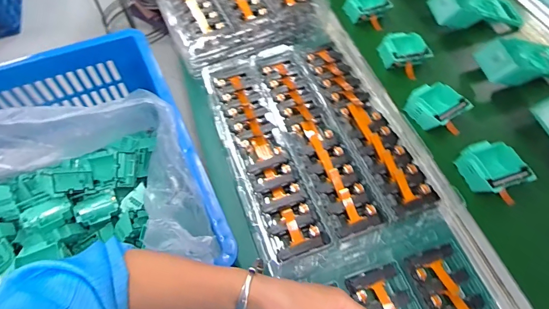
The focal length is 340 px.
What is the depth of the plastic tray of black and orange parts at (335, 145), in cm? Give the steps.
Opposite edges: (280, 46), (356, 259)
Physical size ≈ 35.0 cm
Apparent size = sqrt((356 - 280)^2 + (259 - 46)^2) = 226 px
Depth = focal length * physical size / apparent size = 340 * 35.0 / 226 = 52.7 cm
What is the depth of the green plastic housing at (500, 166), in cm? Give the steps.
Opposite edges: (455, 166), (529, 167)
Physical size ≈ 11.2 cm
Apparent size = sqrt((529 - 455)^2 + (167 - 166)^2) = 74 px
Depth = focal length * physical size / apparent size = 340 * 11.2 / 74 = 51.5 cm
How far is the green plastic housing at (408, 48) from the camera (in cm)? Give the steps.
Opposite edges: (377, 53), (427, 45)
Physical size ≈ 9.7 cm
Apparent size = sqrt((427 - 377)^2 + (53 - 45)^2) = 51 px
Depth = focal length * physical size / apparent size = 340 * 9.7 / 51 = 64.7 cm
